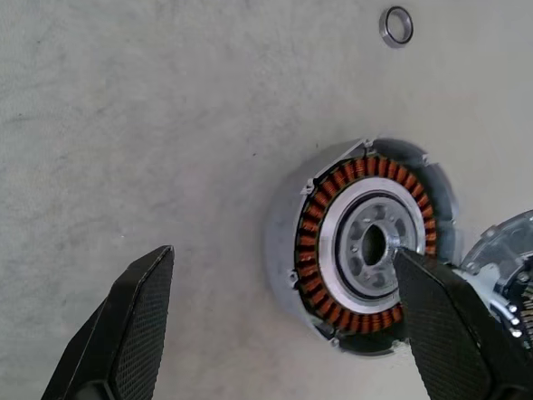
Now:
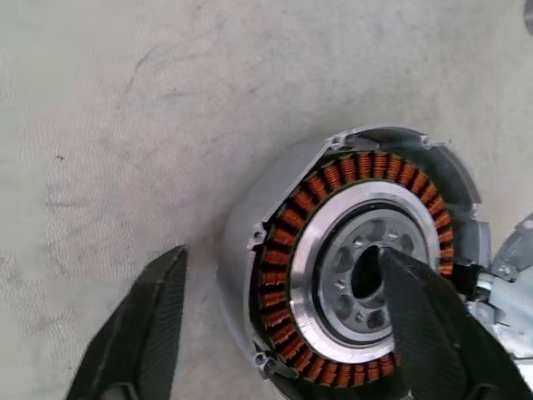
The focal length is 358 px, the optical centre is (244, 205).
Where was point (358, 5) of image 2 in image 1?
[204, 30]
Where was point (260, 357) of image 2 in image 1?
on the gripper
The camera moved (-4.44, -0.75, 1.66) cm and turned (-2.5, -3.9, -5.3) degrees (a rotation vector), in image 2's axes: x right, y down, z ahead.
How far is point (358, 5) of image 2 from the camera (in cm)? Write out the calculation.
Same point in image 1: (204, 30)
Lens distortion: small
Corrected for the turn = (204, 30) rotated by (2.5, 3.9, 5.3) degrees = (245, 9)
Parallax in x = 245 − 358 = -113 px
Pixels from centre = 245 − 244 = 1 px
Depth = (focal length × move right − pixels from centre × move ahead) ÷ parallax = (358 × (-4.44) − 1 × 1.66) ÷ (-113) = (-1589.52 − 1.66) ÷ (-113) = -1591.18 ÷ (-113) = 14.1 cm
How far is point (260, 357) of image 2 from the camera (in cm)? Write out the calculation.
Same point in image 1: it moves with the camera, so can't triangulate
Depth by eye ≈ 9.8 cm
